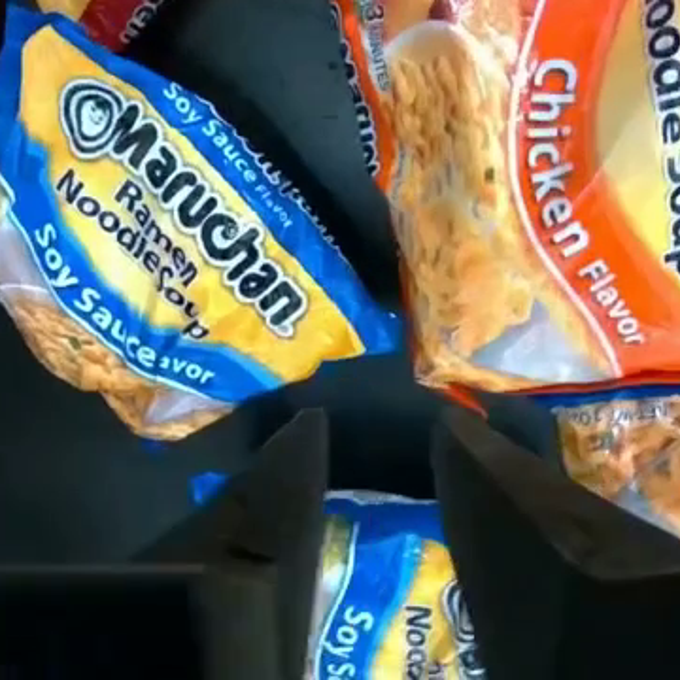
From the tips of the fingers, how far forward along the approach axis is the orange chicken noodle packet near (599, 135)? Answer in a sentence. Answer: Counting only the direction the gripper points, the orange chicken noodle packet near (599, 135) is ahead of the jaw tips by 55 mm.
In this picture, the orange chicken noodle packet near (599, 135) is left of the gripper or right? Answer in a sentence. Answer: To bring the tool in line with the orange chicken noodle packet near (599, 135), nudge it right.
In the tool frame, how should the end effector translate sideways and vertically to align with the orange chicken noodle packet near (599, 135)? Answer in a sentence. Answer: To center the orange chicken noodle packet near (599, 135) on the tool axis, the gripper moves 51 mm right and 50 mm up.
